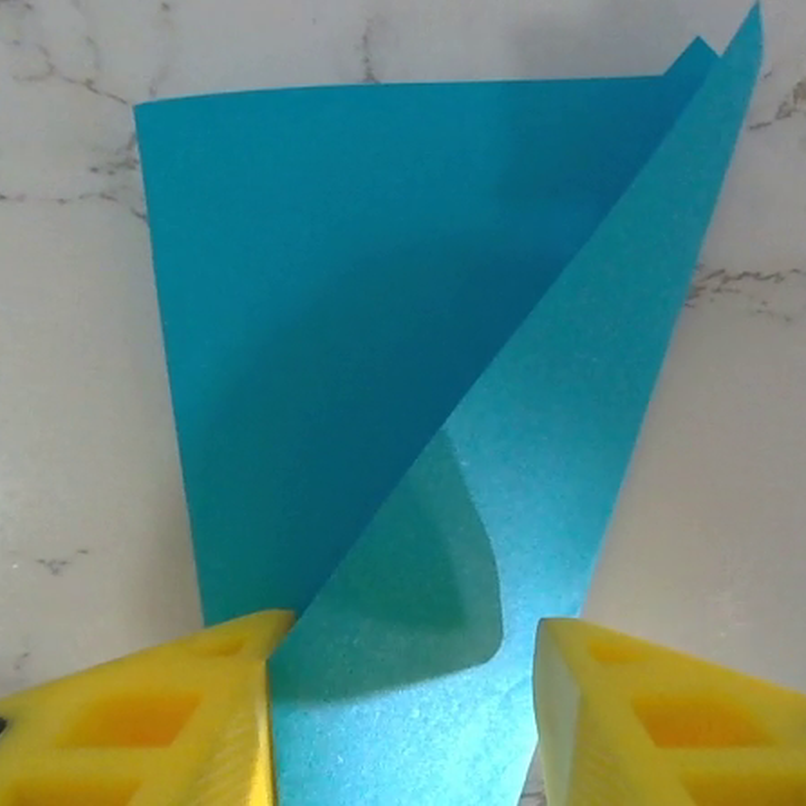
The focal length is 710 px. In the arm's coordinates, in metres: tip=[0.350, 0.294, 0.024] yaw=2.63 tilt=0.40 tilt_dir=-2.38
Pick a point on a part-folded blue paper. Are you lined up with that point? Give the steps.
Part-folded blue paper: pixel (382, 300)
Spot straight below the gripper: (421, 652)
Gap right in the picture ≈ -0.005 m
Gap up in the picture ≈ 0.046 m
Picture right, in the arm's axes = (cos(yaw), sin(yaw)) = (cos(2.63), sin(2.63)) = (-0.872, 0.490)
Picture up, in the arm's axes = (-sin(yaw), cos(yaw)) = (-0.490, -0.872)
Move = gap right × picture right + gap up × picture up = -0.005 × (-0.872, 0.490) + 0.046 × (-0.490, -0.872) = (-0.018, -0.043) m
New position = tip + move = (0.350, 0.294) + (-0.018, -0.043) = (0.332, 0.251) m
Distance to move = √((-0.018)² + (-0.043)²) = 0.047 m
Lined up (within 0.02 m)? 0.047 ≥ 0.02, so no
